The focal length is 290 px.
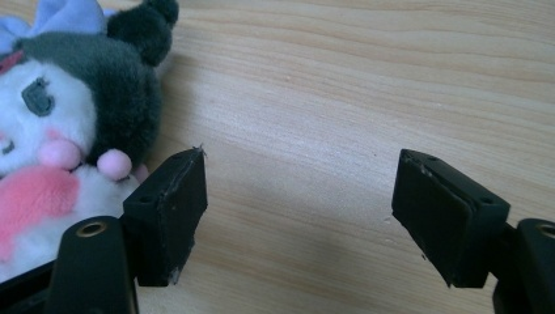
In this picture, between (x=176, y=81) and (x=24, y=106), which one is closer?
(x=24, y=106)

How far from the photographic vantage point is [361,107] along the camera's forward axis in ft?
0.49

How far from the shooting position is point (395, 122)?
0.487ft

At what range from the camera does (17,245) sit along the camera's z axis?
7.0 cm

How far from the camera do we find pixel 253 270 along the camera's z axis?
12.0 cm

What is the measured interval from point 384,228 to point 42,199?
0.414ft

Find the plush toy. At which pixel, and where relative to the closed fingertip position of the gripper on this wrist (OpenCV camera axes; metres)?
(64, 131), offset (-0.073, -0.014, -0.027)

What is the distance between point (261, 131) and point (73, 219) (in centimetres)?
8.5

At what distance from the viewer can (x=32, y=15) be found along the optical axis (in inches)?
6.07

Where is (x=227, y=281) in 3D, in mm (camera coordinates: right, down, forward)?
(-21, 52, 118)

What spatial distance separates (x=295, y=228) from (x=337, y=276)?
27mm

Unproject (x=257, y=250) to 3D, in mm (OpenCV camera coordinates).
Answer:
(-9, 41, 123)

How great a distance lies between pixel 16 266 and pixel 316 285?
0.10 meters

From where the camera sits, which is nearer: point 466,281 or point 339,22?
point 466,281

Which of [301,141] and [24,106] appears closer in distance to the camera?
[24,106]

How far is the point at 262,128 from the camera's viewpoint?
142mm

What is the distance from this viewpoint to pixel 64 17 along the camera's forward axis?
0.10 m

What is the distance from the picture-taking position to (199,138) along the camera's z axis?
0.452 ft
